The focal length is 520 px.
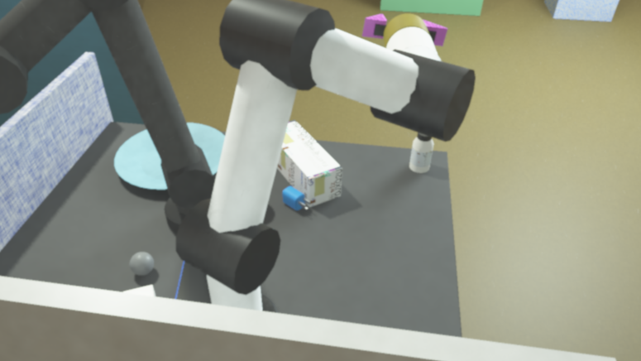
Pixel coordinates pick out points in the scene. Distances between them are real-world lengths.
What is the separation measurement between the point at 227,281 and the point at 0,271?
1.661 feet

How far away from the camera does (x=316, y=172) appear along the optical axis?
0.98 metres

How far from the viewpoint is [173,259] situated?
2.952 ft

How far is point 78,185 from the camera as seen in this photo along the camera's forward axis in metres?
1.05

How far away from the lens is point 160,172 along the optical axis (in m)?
1.09

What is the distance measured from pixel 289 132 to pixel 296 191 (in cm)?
15.5

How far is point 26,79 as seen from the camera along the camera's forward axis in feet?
2.06

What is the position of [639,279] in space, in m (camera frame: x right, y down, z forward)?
(1.032, 0.320, 1.700)

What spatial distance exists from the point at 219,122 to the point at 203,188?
5.114 feet

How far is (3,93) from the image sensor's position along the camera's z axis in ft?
2.06

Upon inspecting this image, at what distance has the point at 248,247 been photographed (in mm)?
609

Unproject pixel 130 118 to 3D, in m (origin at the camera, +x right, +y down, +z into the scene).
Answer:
(-0.707, -0.229, 1.914)

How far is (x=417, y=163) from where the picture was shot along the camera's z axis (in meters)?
1.09

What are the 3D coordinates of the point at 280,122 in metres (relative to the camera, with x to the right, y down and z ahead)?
(-0.046, -0.067, 0.599)

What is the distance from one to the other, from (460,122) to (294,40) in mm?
251

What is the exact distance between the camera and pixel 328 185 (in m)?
1.01

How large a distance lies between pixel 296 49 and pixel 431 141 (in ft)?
1.92

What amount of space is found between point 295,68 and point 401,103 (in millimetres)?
142
